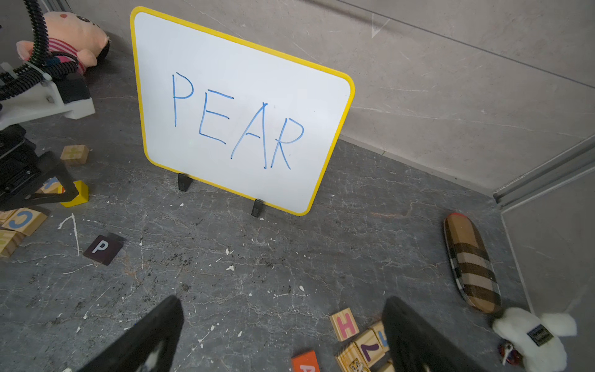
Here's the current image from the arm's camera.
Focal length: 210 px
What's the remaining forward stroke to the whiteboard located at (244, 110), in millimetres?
About 243 millimetres
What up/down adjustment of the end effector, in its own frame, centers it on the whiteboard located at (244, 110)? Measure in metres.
Up: 0.046 metres
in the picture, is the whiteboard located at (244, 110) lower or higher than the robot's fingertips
Higher
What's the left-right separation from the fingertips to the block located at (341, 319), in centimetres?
Right: 7.6 centimetres
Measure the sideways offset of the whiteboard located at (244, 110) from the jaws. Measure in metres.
Left: 0.061 metres
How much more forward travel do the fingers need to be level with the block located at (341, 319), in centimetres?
About 12.1 centimetres
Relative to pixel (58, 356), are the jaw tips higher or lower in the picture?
Higher
